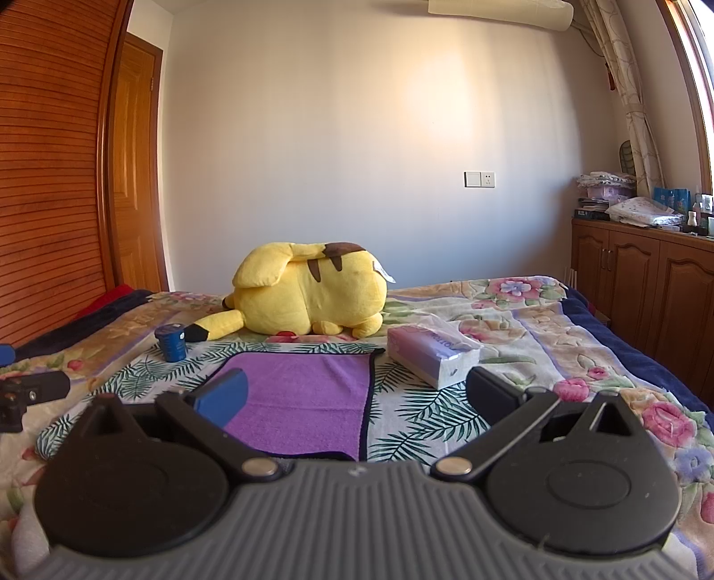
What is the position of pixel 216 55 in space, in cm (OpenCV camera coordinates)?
(-88.1, -147.3, 153.0)

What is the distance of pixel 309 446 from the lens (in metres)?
0.36

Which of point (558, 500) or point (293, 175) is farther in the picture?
point (293, 175)

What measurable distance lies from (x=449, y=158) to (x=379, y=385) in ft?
4.76

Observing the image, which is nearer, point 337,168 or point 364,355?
point 364,355

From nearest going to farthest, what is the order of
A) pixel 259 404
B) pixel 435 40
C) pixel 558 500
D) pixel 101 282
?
1. pixel 558 500
2. pixel 259 404
3. pixel 101 282
4. pixel 435 40

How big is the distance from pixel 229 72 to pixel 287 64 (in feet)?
1.22

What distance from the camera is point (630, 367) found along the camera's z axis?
47.2cm

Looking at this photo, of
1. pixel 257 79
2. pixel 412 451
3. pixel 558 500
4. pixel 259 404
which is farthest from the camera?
pixel 257 79

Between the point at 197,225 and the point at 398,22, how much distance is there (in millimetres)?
1697

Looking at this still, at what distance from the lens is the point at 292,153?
166.5 centimetres

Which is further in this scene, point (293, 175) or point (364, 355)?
point (293, 175)

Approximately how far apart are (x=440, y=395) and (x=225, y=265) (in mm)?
1699

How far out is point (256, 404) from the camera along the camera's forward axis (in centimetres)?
45.1

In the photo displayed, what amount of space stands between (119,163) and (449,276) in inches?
77.00

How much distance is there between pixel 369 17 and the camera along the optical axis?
4.624 feet

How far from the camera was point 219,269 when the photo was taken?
187.6 cm

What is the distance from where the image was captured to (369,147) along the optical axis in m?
1.62

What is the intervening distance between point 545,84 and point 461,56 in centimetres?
51.9

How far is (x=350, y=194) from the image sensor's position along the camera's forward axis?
169.6 cm

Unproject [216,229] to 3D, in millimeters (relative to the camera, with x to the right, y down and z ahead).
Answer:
(-840, -375, 1812)

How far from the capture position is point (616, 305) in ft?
3.91

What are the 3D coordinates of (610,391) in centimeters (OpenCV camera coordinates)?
(42.3, 16.6, 41.7)
